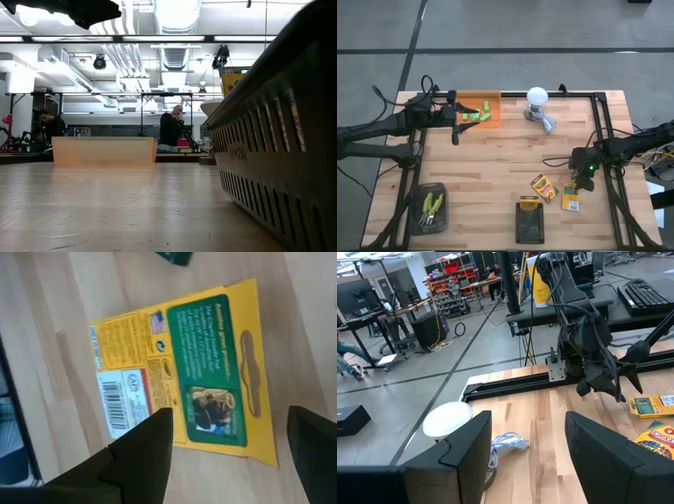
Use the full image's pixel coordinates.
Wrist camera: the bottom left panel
Give the two-axis move, ignoring depth, that centers the gripper on the crayon box at (182,374).
Answer:
Left 23 mm, then up 6 mm.
How far does the hand have to reach forward to get level with the crayon box at (182,374)?
Answer:
About 36 mm.
